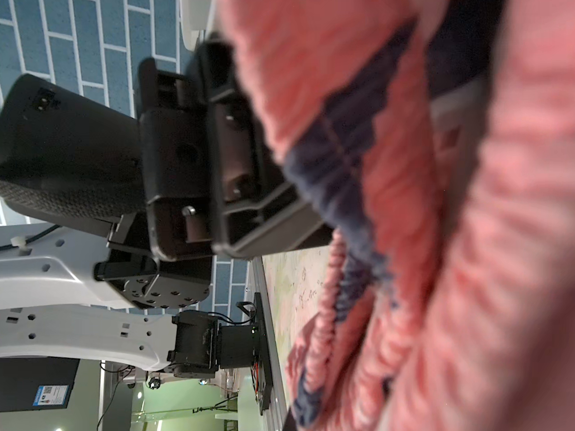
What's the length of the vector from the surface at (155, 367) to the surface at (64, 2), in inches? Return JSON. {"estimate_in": 21.2}
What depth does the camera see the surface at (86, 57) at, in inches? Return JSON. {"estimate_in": 21.6}
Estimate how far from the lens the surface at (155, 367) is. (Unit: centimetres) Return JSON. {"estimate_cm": 40.8}
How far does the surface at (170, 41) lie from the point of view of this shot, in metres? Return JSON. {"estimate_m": 0.561}
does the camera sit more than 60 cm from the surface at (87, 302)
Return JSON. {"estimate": false}
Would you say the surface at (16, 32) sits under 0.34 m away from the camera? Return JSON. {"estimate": false}
